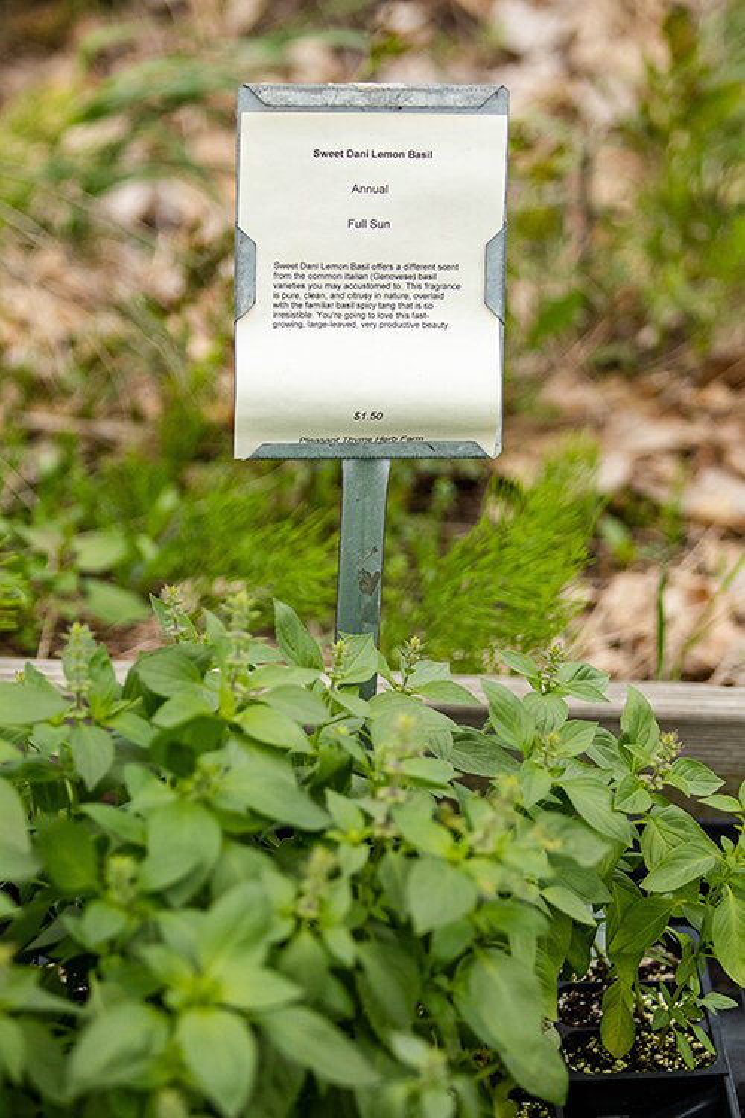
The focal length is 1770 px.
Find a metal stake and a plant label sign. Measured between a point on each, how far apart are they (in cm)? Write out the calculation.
Metal stake: pixel (361, 550), depth ≈ 79.2 cm
Plant label sign: pixel (370, 270), depth ≈ 75.0 cm
Gap in the image plane ≈ 11.9 cm
Depth gap = 79.2 - 75.0 = 4.2 cm
Straight-line distance = √(gap in the image plane² + depth gap²) = √(11.9² + 4.2²) = 12.6 cm
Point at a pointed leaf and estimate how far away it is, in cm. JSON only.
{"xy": [295, 638], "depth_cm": 69.4}
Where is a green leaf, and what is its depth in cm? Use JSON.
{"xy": [513, 1021], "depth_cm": 59.3}
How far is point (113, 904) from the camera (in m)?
0.587
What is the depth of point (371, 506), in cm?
78.9
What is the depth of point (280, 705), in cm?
63.5
